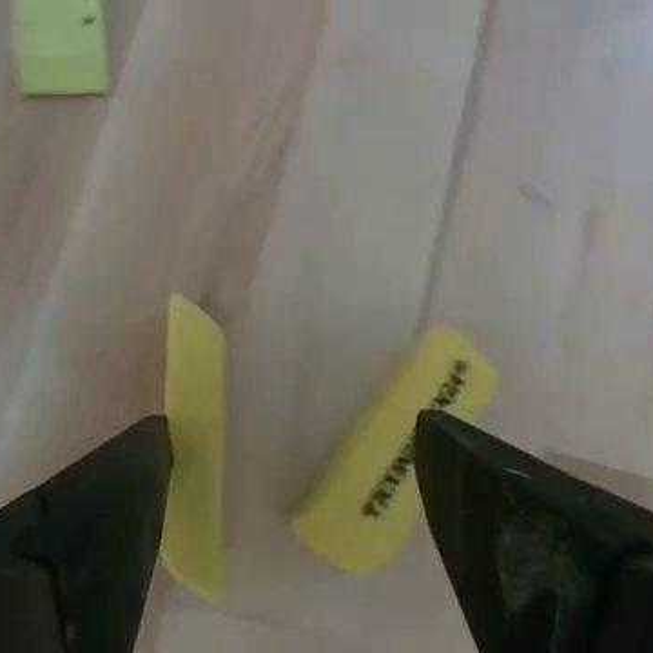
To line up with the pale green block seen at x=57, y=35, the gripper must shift left.
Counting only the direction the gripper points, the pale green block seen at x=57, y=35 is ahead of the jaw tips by 4.8 cm.
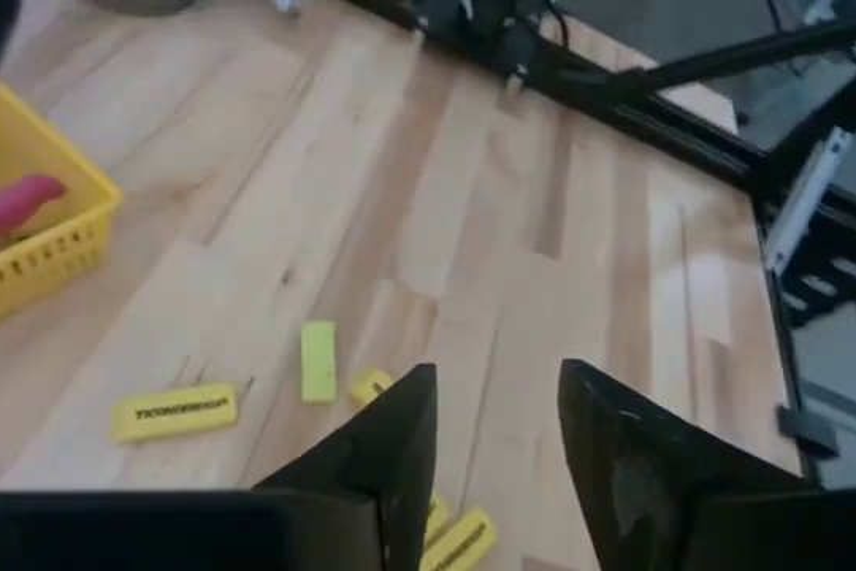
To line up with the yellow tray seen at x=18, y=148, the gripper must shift left.
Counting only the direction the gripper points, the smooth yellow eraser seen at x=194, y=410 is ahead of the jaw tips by 13.9 cm.
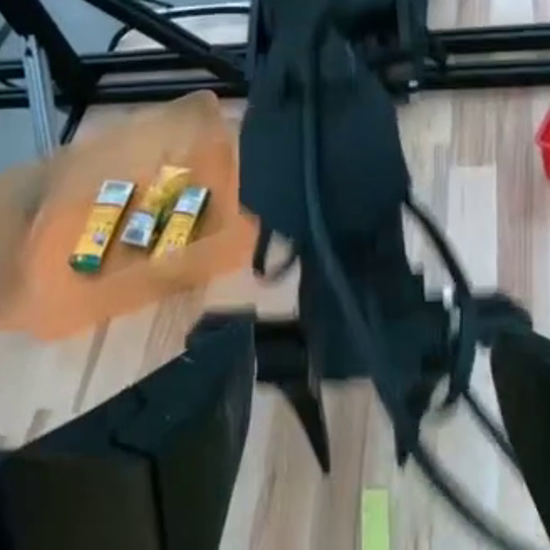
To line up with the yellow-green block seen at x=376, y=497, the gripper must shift right.
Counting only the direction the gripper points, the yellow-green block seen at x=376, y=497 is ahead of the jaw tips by 21.7 cm.
